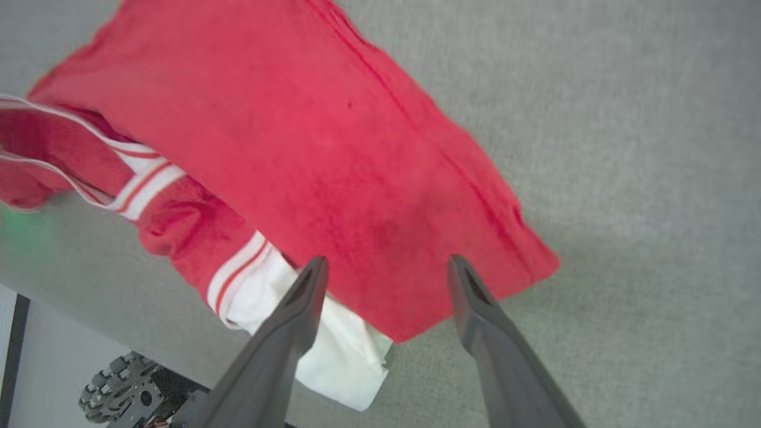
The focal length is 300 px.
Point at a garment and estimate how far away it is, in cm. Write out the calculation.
Location: (247, 85)
Endpoints: (260, 230), (379, 50)
Size in the image = √((379 - 260)² + (230 - 50)²) = 216 px
Actual size ≈ 12.1 cm
Distance = focal length · actual size / size in the image = 300 · 12.1 / 216 = 16.8 cm
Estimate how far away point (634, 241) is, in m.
0.144
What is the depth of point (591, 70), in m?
0.152
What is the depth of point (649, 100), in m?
0.145
